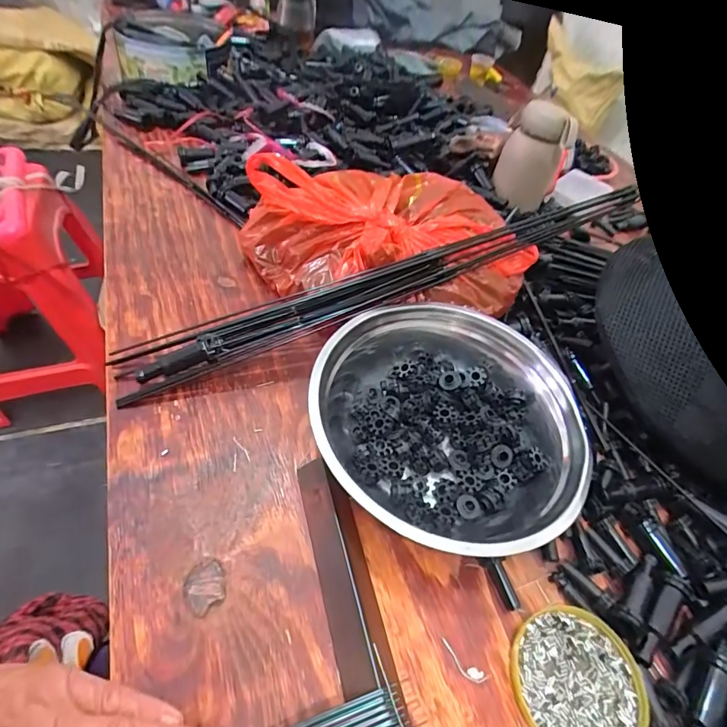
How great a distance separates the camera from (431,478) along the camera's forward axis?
0.353 metres

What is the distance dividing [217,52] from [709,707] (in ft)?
3.230

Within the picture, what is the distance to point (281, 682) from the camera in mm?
268

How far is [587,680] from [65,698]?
0.313m

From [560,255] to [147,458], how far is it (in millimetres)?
505

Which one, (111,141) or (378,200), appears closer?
(378,200)

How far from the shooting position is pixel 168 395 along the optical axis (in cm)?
38.1

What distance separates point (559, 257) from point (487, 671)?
1.475ft

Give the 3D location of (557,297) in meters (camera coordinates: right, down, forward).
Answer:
(0.221, -0.075, 0.503)

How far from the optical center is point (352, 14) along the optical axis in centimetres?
110.2

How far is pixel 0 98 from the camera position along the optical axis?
1737mm

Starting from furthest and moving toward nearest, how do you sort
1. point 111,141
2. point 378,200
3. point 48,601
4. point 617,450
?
point 111,141 → point 48,601 → point 378,200 → point 617,450

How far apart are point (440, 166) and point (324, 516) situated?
53.4 centimetres

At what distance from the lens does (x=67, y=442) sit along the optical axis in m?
1.118

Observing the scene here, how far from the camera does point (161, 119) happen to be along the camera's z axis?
0.654 m

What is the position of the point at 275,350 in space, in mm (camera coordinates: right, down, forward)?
(-86, -12, 429)

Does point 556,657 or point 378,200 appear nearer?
point 556,657

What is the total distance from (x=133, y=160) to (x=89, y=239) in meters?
0.696

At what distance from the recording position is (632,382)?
384 mm

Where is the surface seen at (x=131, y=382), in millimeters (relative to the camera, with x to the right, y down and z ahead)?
(-202, 17, 384)

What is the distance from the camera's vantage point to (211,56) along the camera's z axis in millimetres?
732

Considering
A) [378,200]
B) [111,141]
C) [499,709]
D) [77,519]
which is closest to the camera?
[499,709]

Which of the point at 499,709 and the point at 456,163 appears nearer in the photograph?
the point at 499,709
